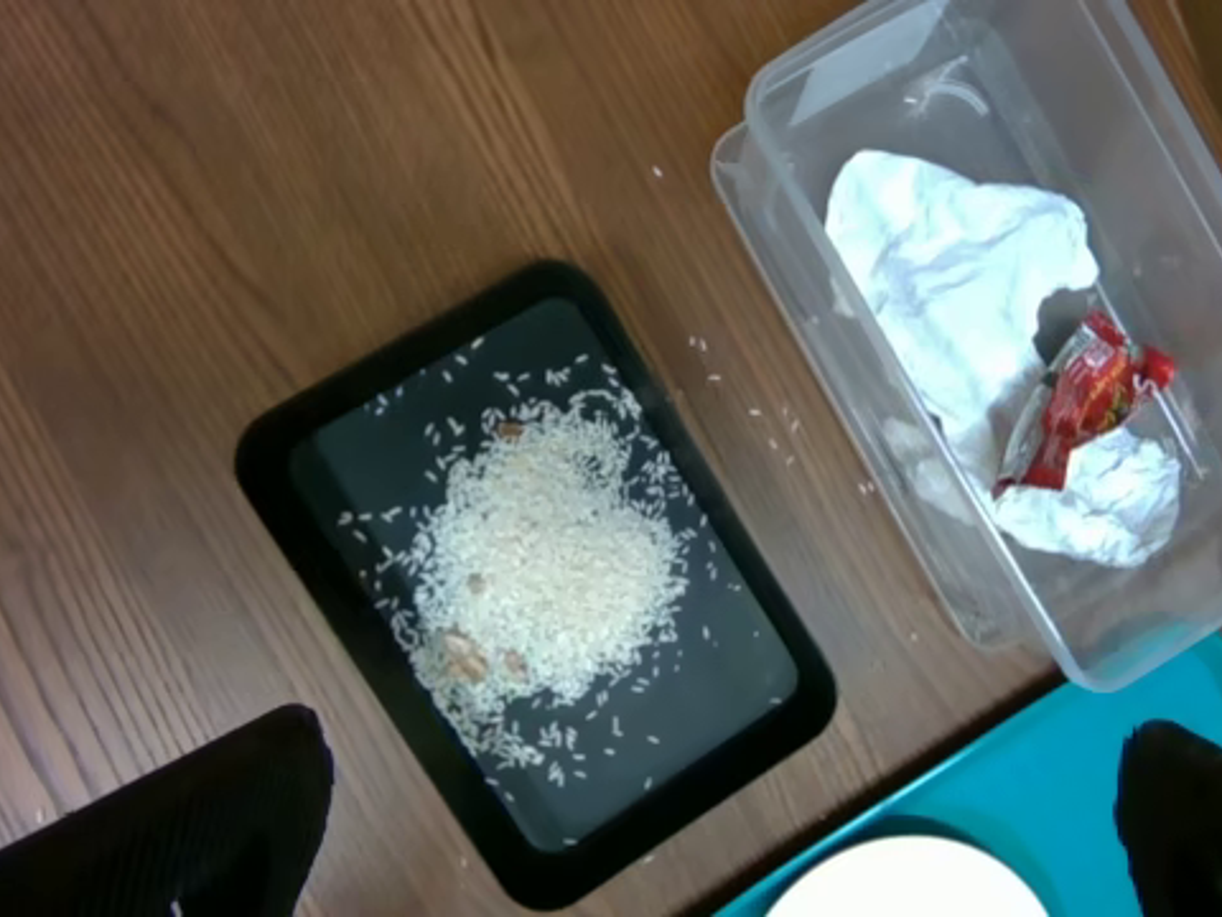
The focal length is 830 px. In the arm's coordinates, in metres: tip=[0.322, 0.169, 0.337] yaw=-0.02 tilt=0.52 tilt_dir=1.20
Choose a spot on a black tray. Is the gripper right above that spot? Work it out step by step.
Black tray: pixel (347, 436)
Going straight down, the gripper lands at: (599, 547)
Offset right in the picture ≈ -0.125 m
Offset up in the picture ≈ 0.056 m
Picture right, in the arm's axes = (cos(yaw), sin(yaw)) = (cos(-0.02), sin(-0.02)) = (1.000, -0.020)
Picture up, in the arm's axes = (-sin(yaw), cos(yaw)) = (0.020, 1.000)
Move = offset right * picture right + offset up * picture up = -0.125 * (1.000, -0.020) + 0.056 * (0.020, 1.000) = (-0.124, 0.059) m
Target = tip + move = (0.322, 0.169) + (-0.124, 0.059) = (0.198, 0.228) m
Distance to move = sqrt((-0.124)^2 + 0.059^2) = 0.137 m
Lined up (within 0.02 m)? 0.137 >= 0.02, so no
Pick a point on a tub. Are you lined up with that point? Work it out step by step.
Tub: pixel (787, 255)
Going straight down, the gripper lands at: (599, 547)
Offset right in the picture ≈ 0.096 m
Offset up in the picture ≈ 0.155 m
Picture right, in the arm's axes = (cos(yaw), sin(yaw)) = (cos(-0.02), sin(-0.02)) = (1.000, -0.020)
Picture up, in the arm's axes = (-sin(yaw), cos(yaw)) = (0.020, 1.000)
Move = offset right * picture right + offset up * picture up = 0.096 * (1.000, -0.020) + 0.155 * (0.020, 1.000) = (0.099, 0.153) m
Target = tip + move = (0.322, 0.169) + (0.099, 0.153) = (0.421, 0.322) m
Distance to move = sqrt(0.099^2 + 0.153^2) = 0.182 m
Lined up (within 0.02 m)? 0.182 >= 0.02, so no
